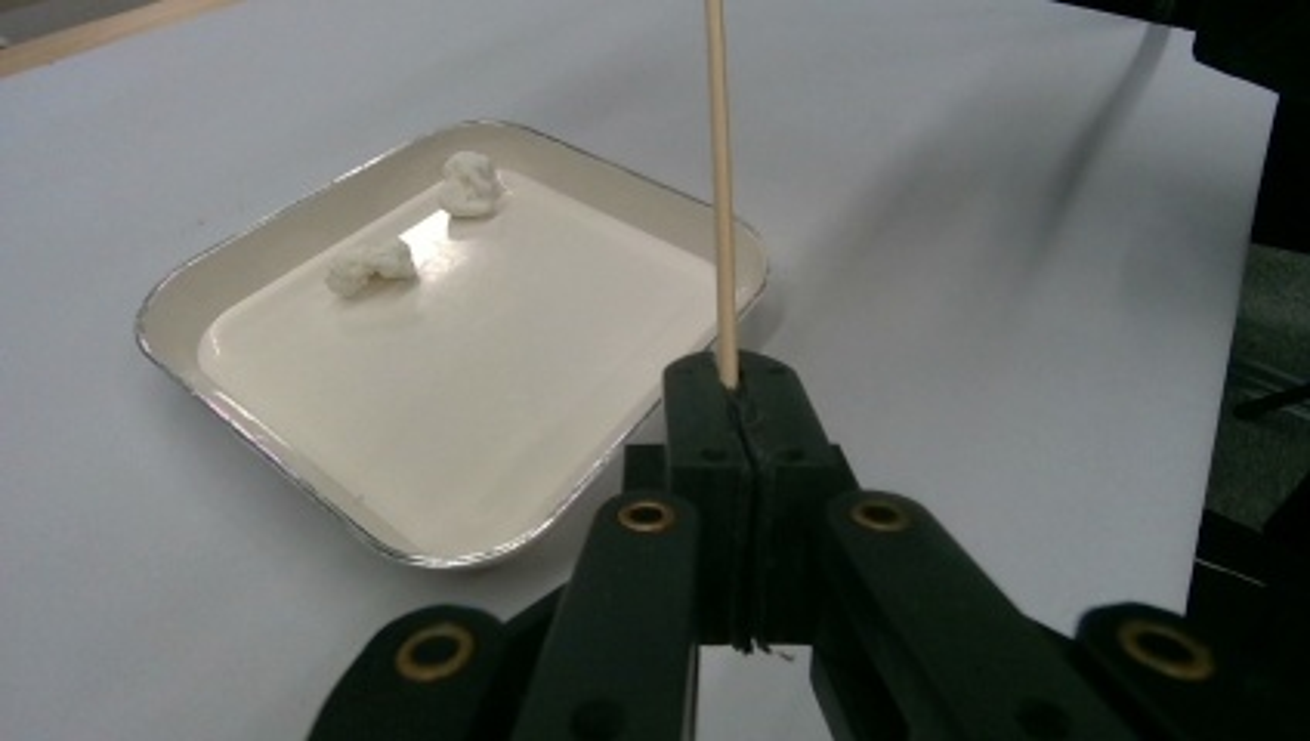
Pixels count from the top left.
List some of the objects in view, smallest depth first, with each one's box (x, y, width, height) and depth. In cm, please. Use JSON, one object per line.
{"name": "white tray", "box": [136, 124, 578, 444], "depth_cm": 19.1}
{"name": "white cauliflower piece", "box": [324, 241, 93, 55], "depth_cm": 21.2}
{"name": "white cauliflower piece", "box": [436, 151, 68, 65], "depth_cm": 24.5}

